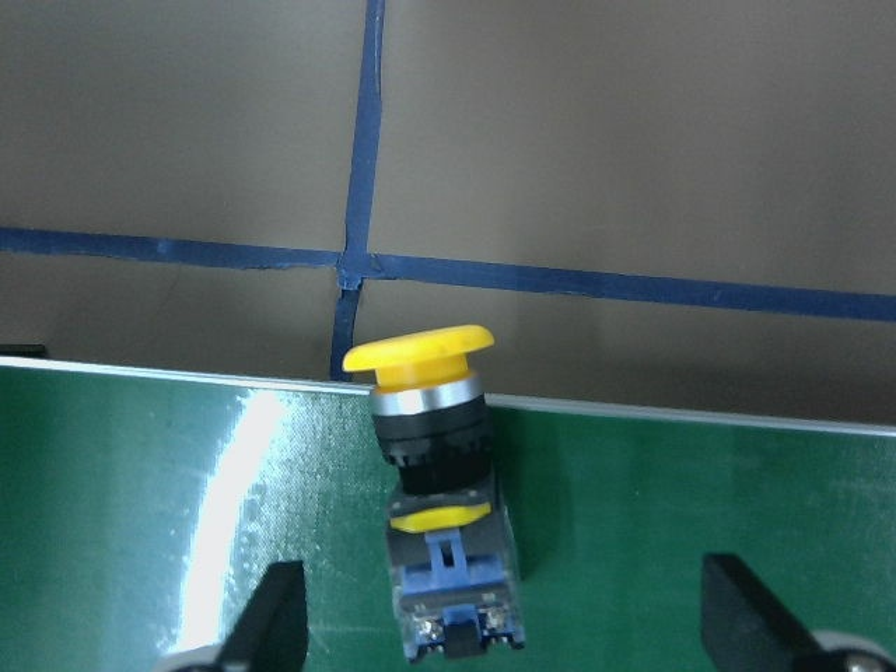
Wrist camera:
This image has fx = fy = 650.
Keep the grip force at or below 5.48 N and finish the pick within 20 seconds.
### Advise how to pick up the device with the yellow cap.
Grip its body sides gently.

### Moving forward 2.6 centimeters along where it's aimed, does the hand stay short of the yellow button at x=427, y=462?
No

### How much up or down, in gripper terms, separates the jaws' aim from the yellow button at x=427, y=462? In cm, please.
2.3 centimeters up

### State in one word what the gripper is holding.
Nothing

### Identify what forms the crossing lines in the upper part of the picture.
They are strips of blue tape.

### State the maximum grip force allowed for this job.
The maximum grip force allowed is 5.48 N.

